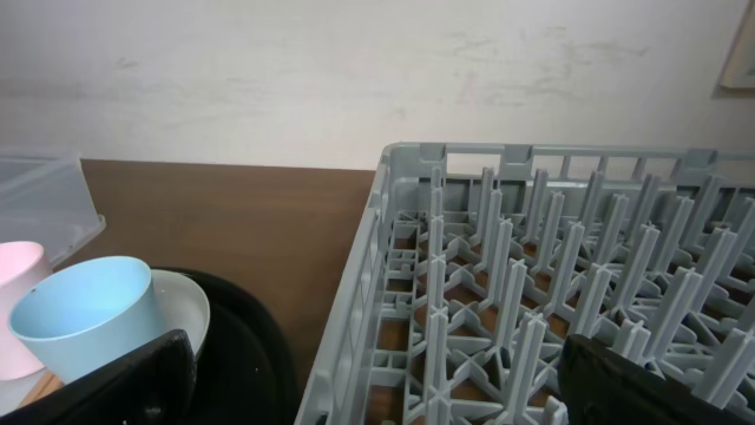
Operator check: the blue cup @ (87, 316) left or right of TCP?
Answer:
Left, no doubt.
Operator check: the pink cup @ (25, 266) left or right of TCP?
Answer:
Left, no doubt.
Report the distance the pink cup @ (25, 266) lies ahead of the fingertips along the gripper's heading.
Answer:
I'd say 16.9 centimeters.
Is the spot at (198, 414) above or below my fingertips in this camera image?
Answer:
The spot at (198, 414) appears below the fingertips in the camera image.
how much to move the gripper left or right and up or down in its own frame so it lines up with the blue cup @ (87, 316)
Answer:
Shift 20.1 centimeters left and 10.6 centimeters down.
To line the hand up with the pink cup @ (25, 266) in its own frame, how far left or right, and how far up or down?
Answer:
Move the gripper 26.4 centimeters left and 8.5 centimeters down.
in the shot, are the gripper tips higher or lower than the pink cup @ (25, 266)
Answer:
The gripper tips are lower in the shot.
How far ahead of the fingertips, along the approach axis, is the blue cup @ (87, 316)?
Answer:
Around 13.8 centimeters to go.
